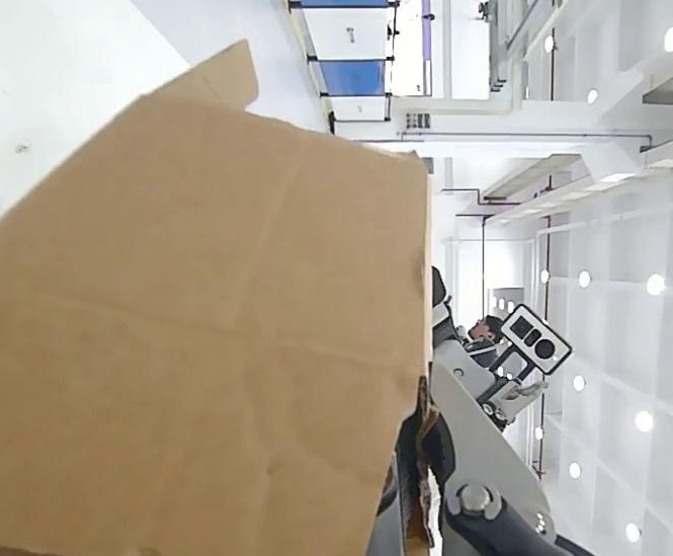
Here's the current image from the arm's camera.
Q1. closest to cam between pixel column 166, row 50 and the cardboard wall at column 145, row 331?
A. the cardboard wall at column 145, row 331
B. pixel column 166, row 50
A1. A

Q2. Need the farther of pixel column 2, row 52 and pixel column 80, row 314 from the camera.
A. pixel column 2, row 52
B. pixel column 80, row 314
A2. A

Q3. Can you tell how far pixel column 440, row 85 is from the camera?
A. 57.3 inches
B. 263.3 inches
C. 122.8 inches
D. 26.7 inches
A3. B

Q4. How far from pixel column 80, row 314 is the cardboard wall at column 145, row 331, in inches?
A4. 0.4 inches.

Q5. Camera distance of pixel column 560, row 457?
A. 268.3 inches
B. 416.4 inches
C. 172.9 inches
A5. A

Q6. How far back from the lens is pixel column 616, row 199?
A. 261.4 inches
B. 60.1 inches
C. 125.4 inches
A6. A

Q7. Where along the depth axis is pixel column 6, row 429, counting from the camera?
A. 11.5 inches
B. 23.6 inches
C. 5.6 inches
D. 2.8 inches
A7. D

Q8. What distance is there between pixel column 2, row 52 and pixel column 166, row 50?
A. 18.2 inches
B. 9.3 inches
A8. B

